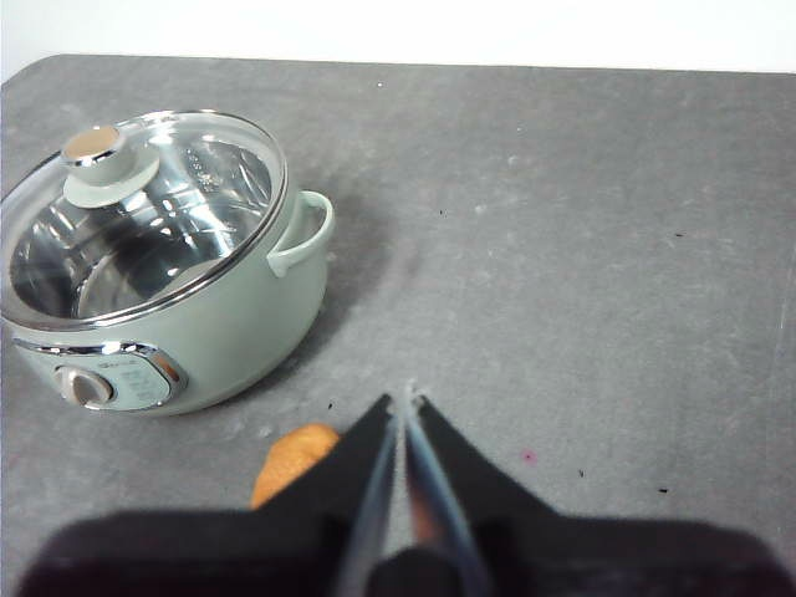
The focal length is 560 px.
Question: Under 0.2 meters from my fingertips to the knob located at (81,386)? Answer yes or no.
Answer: No

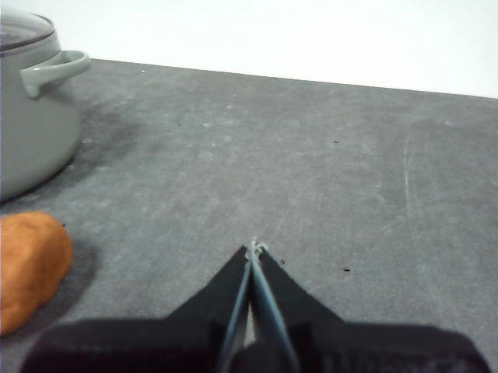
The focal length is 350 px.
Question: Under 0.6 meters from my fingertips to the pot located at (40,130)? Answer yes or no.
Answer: Yes

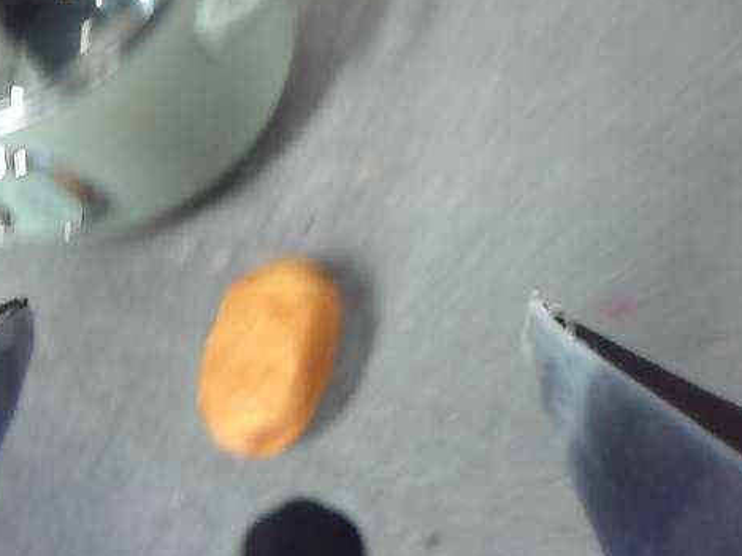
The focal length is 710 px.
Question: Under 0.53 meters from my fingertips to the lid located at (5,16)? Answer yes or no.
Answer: Yes

